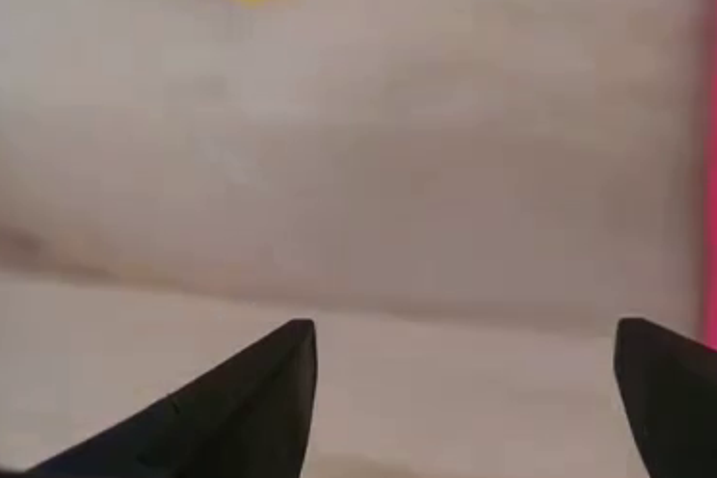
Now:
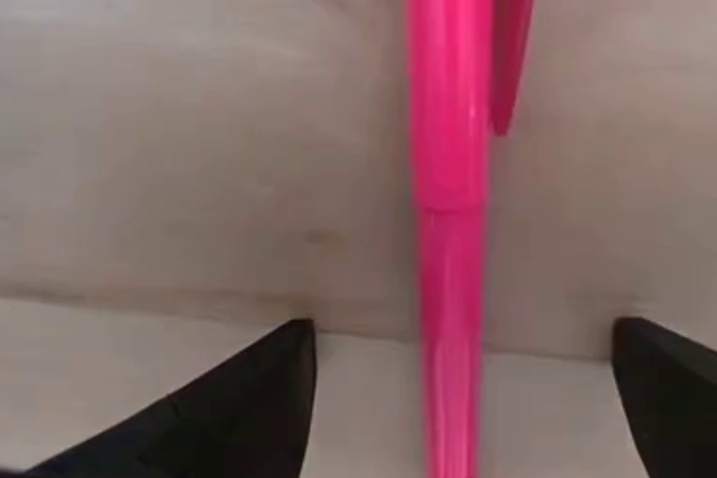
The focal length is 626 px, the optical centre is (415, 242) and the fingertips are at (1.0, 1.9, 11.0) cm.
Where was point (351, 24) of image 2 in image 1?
[665, 116]
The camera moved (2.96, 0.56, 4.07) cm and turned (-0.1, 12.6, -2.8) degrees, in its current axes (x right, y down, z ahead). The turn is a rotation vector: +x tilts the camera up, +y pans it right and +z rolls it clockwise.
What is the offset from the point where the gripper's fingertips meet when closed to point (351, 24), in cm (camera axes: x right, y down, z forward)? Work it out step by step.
Match in image 1: (665, 116)
Lens distortion: small
Without the rotation = (665, 116) rotated by (0.1, -12.6, 2.8) degrees = (522, 131)
Shift in x = 522 − 351 = 171 px
Pixels from centre = 522 − 415 = 107 px
Depth = (focal length × move right − pixels from centre × move ahead) / shift = (626 × 2.96 − 107 × 4.07) / 171 = (1852.96 − 435.49) / 171 = 1417.47 / 171 = 8.3 cm
Right of the camera = (x − centre x) × depth / focal length = (351 − 415) × 8.3 / 626 = -0.8 cm
Down from the camera = (y − centre y) × depth / focal length = (24 − 242) × 8.3 / 626 = -2.9 cm
From the fingertips = (right, down, depth) − fingertips = (-0.8, -2.9, 8.3) − (1.0, 1.9, 11.0) = (-1.8, -4.8, -2.7) cm
Between the fingers? no
